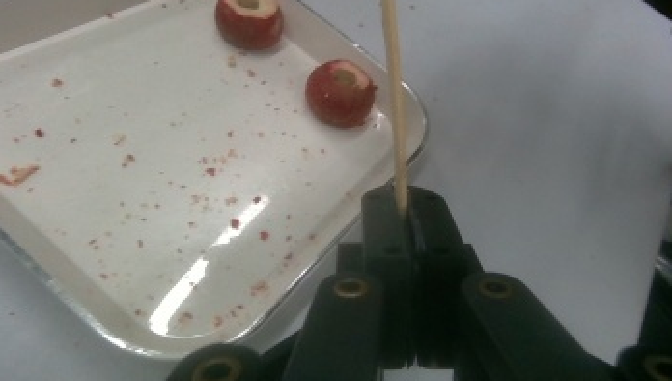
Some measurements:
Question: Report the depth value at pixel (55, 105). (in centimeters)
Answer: 15.7 centimetres

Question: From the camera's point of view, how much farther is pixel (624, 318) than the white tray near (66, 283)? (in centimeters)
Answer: 5.6 centimetres

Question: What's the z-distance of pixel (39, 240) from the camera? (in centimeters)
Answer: 13.2 centimetres

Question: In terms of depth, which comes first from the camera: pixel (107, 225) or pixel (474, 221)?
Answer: pixel (107, 225)

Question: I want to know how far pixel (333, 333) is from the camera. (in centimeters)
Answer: 6.1 centimetres

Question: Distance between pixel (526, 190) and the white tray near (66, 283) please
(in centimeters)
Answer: 19.2 centimetres

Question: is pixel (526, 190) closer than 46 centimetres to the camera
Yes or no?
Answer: yes

